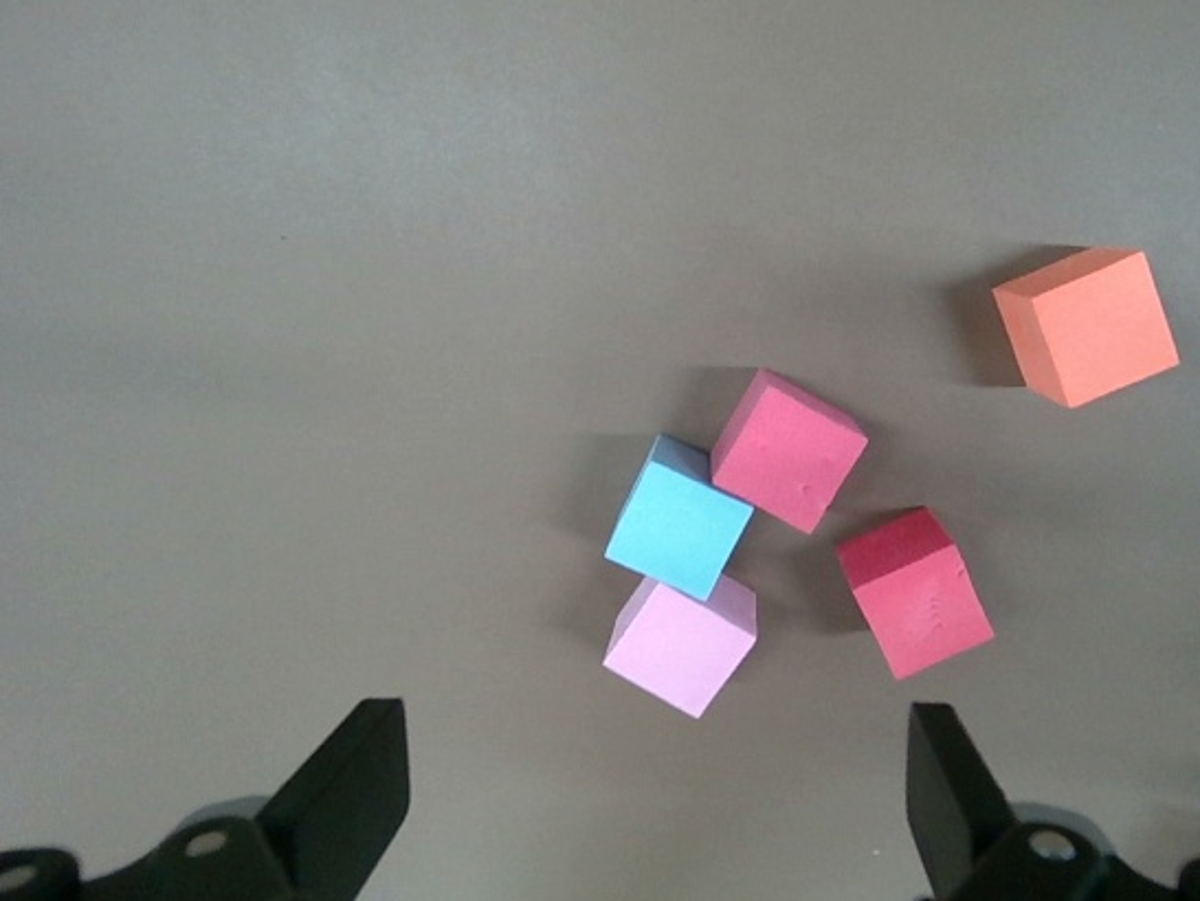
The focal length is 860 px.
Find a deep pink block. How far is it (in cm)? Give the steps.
Location: (787, 447)
Opposite edges: (756, 504), (816, 399)
Span in pixels = √((816 − 756)² + (504 − 399)²) = 121 px
Real span ≈ 6.3 cm
Depth = focal length × real span ÷ span in pixels = 860 × 6.3 ÷ 121 = 44.8 cm
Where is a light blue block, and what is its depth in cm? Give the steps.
Location: (682, 528)
Opposite edges: (656, 578), (708, 465)
Span in pixels = √((708 − 656)² + (578 − 465)²) = 124 px
Real span ≈ 6.7 cm
Depth = focal length × real span ÷ span in pixels = 860 × 6.7 ÷ 124 = 46.5 cm
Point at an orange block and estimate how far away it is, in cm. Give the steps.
Location: (1086, 321)
Opposite edges: (1016, 351), (1159, 300)
Span in pixels = √((1159 − 1016)² + (351 − 300)²) = 152 px
Real span ≈ 7.4 cm
Depth = focal length × real span ÷ span in pixels = 860 × 7.4 ÷ 152 = 41.9 cm
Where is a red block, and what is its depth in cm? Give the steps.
Location: (906, 572)
Opposite edges: (884, 525), (947, 658)
Span in pixels = √((947 − 884)² + (658 − 525)²) = 147 px
Real span ≈ 8.1 cm
Depth = focal length × real span ÷ span in pixels = 860 × 8.1 ÷ 147 = 47.4 cm
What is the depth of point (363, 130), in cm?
45.4
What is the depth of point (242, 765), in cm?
55.1
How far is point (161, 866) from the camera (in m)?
0.101
